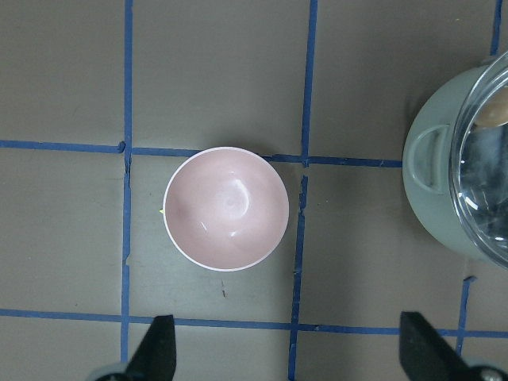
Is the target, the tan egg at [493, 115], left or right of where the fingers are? right
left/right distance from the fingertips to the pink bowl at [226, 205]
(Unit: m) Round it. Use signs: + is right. -0.05
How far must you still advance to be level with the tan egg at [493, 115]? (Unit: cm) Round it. 28
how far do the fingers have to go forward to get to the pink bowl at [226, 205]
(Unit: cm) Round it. 34
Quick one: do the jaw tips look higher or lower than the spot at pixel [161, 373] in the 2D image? higher
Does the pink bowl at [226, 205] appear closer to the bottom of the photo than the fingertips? no
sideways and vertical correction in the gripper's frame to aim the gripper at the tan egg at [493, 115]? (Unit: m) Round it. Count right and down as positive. [0.26, -0.12]
